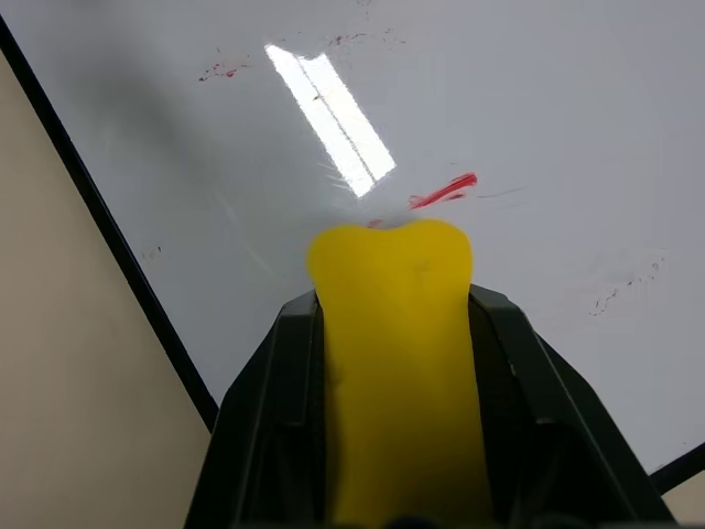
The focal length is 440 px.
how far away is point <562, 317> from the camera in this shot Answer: 11.5 cm
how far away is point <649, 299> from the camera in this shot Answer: 11.5 cm
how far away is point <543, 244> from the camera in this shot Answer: 11.8 cm
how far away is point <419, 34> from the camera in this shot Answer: 12.8 cm
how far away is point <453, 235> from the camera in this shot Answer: 9.2 cm
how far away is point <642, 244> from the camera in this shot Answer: 11.7 cm
